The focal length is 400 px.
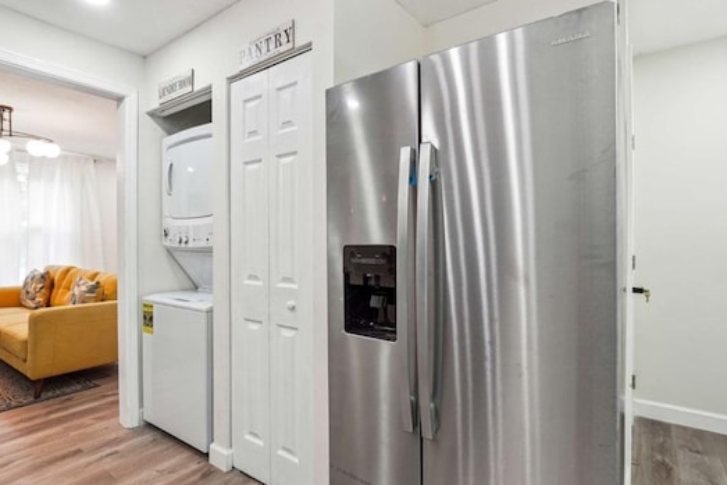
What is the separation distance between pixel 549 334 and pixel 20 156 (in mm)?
6650

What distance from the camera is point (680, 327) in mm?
2735

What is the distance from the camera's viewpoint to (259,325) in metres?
1.95

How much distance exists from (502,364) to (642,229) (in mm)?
2336

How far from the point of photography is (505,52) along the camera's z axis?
1.14 m

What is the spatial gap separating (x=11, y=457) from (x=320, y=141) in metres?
2.53

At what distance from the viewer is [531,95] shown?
1.10 metres

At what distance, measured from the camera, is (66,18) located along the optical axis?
7.21 feet

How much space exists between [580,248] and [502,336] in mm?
305

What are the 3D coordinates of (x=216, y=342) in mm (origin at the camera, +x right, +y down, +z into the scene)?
(-817, 555, 2144)

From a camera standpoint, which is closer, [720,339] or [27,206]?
[720,339]

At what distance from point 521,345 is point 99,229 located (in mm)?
6568

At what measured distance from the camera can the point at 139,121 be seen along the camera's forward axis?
8.64 ft

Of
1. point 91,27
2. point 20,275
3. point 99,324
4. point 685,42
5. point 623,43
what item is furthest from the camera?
point 20,275

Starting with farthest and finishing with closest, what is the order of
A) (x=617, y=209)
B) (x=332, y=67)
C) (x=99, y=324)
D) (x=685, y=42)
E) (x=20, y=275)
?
1. (x=20, y=275)
2. (x=99, y=324)
3. (x=685, y=42)
4. (x=332, y=67)
5. (x=617, y=209)

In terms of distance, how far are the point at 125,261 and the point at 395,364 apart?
6.80ft

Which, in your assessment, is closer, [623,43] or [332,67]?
[623,43]

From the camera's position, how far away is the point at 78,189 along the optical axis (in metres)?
5.71

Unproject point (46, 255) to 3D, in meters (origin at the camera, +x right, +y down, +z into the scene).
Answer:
(-4.44, 0.18, 5.36)

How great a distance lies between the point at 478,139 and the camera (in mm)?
1179

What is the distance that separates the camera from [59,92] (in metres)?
3.34

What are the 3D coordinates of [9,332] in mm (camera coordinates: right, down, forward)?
(-3088, 787, 3282)

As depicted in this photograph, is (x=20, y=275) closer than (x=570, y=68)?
No
